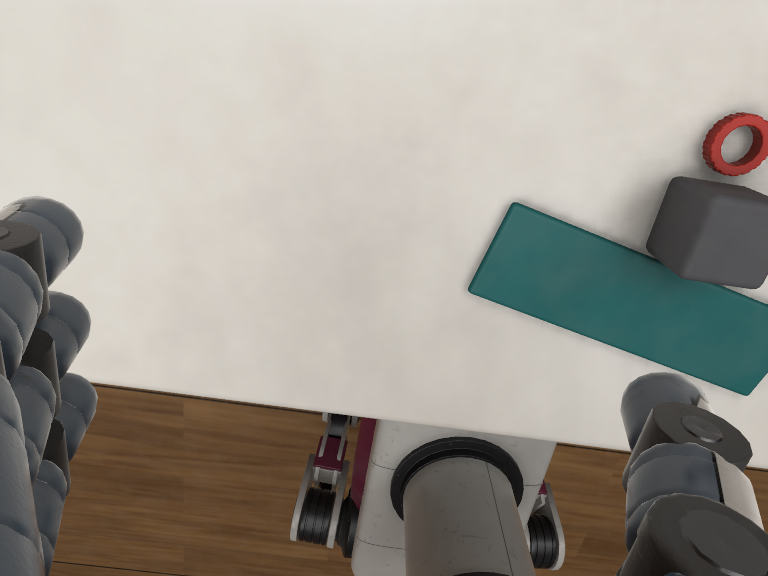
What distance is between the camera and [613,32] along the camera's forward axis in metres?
0.35

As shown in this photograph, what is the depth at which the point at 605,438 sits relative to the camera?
0.49 m

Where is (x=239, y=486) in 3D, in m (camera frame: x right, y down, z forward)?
(-0.416, 0.571, 1.547)

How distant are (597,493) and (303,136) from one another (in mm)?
1521

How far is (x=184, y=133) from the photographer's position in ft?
1.25

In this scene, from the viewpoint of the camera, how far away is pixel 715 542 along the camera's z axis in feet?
0.27

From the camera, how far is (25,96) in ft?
1.22

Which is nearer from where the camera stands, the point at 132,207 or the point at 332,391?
the point at 132,207

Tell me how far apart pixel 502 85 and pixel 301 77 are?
0.450 ft

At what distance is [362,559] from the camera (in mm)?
875

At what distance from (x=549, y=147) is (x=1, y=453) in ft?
1.26

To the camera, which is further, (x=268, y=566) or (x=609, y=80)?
(x=268, y=566)

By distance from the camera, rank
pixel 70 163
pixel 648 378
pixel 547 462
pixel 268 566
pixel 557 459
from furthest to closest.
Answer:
pixel 268 566 → pixel 557 459 → pixel 547 462 → pixel 70 163 → pixel 648 378

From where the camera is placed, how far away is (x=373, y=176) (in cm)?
39.4

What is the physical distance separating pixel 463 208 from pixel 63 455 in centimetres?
32.9

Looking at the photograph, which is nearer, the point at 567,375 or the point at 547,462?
the point at 567,375

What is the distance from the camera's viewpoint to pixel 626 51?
1.174 feet

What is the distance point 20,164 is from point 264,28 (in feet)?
0.68

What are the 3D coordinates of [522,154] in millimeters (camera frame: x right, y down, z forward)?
(100, -96, 387)

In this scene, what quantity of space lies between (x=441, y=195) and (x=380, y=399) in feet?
0.62

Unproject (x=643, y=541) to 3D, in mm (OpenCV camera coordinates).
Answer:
(41, 40, 86)

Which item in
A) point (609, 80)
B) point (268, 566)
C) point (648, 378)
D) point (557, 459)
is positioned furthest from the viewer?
point (268, 566)

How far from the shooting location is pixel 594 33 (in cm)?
35.4
